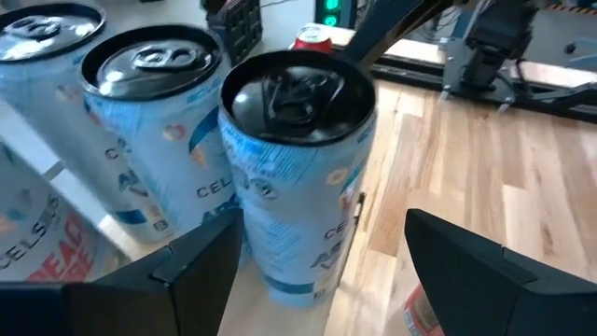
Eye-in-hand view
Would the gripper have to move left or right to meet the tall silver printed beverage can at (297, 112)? Left
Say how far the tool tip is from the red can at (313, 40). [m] 0.442 metres
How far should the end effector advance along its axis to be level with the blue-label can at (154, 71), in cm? 2.4 centimetres
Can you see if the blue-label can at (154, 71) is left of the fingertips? Yep
